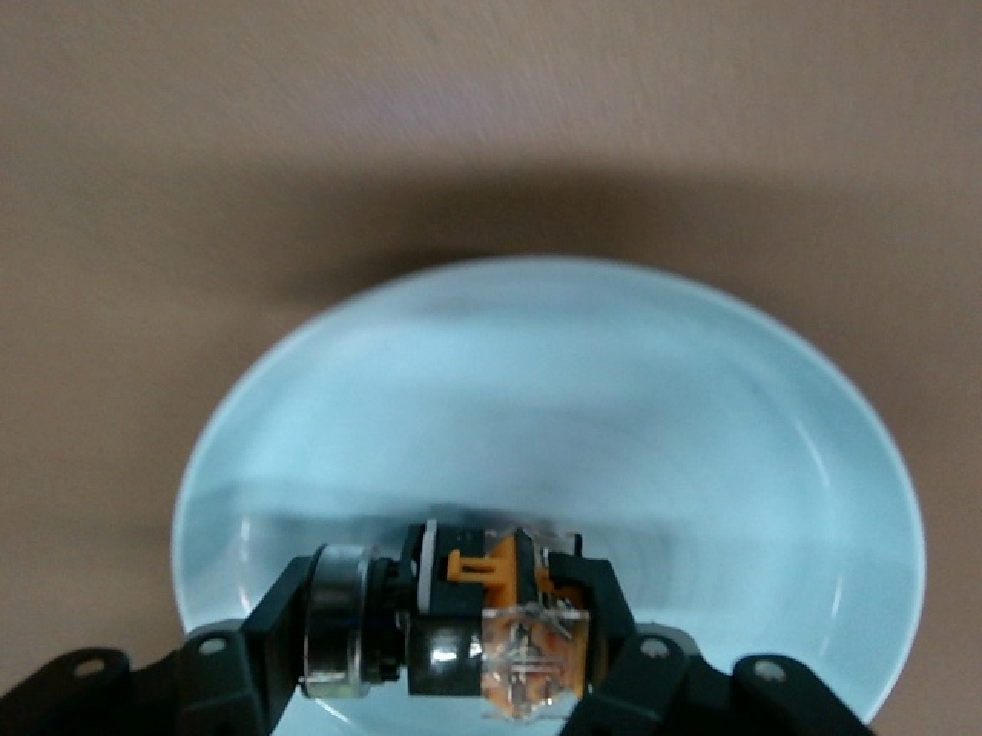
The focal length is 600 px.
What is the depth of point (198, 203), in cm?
13.2
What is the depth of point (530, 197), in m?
0.13
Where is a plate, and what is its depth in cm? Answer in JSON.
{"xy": [622, 405], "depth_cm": 14.4}
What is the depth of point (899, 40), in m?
0.12
